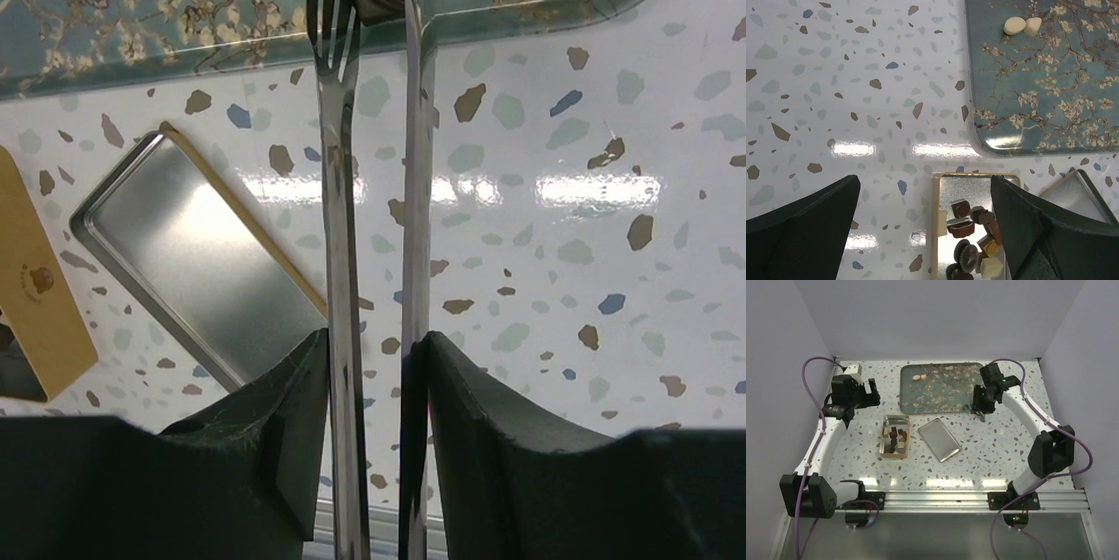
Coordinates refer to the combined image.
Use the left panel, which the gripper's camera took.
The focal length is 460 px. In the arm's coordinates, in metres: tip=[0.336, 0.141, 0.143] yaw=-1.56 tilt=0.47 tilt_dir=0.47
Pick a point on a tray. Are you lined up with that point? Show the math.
Tray: pixel (489, 21)
Going straight down, the gripper lands at: (378, 342)
Offset right in the image ≈ 0.025 m
Offset up in the image ≈ 0.099 m
Image right, in the arm's axes = (cos(yaw), sin(yaw)) = (cos(-1.56), sin(-1.56)) = (0.011, -1.000)
Image up, in the arm's axes = (-sin(yaw), cos(yaw)) = (1.000, 0.011)
Move = offset right · image right + offset up · image up = 0.025 · (0.011, -1.000) + 0.099 · (1.000, 0.011) = (0.099, -0.024) m
Target = tip + move = (0.336, 0.141) + (0.099, -0.024) = (0.435, 0.117) m
Length of the move = √(0.099² + (-0.024)²) = 0.102 m
Lined up (within 0.02 m)? 0.102 ≥ 0.02, so no
